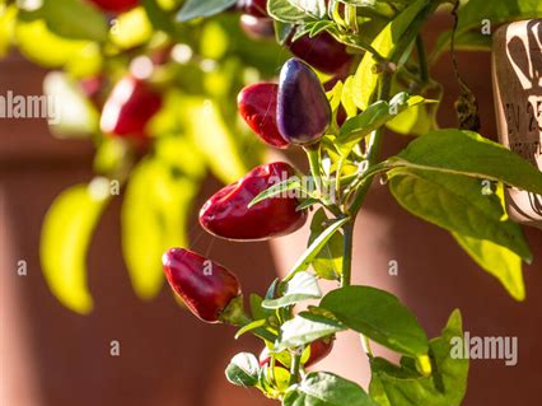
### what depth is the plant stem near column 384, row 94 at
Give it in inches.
That's 18.2 inches.

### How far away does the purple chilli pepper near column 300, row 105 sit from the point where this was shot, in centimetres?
Roughly 42.5 centimetres from the viewpoint.

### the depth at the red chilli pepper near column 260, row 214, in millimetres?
It's about 445 millimetres away.

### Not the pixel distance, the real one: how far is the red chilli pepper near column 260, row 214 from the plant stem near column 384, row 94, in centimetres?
Around 5.0 centimetres, point to point.

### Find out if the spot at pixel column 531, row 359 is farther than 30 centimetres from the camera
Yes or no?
yes

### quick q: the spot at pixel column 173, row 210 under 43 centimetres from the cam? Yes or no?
no

